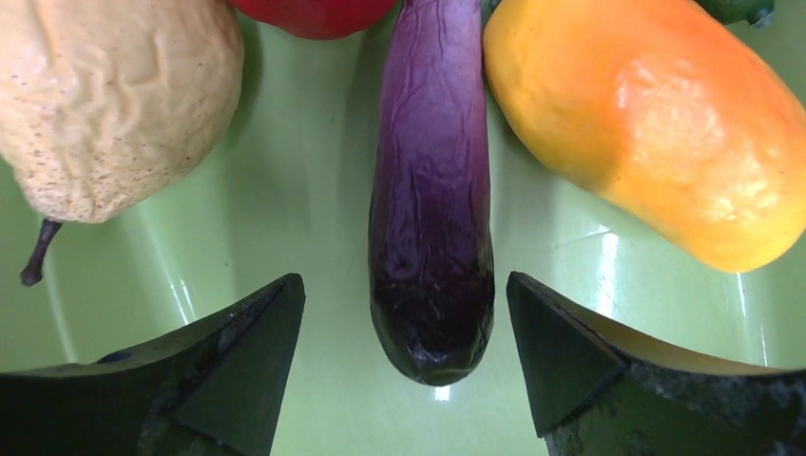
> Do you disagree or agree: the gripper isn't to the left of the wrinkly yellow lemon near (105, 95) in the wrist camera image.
agree
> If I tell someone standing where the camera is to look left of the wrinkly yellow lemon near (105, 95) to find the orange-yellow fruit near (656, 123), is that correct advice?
no
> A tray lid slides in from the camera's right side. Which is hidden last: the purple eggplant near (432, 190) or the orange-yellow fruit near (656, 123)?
the purple eggplant
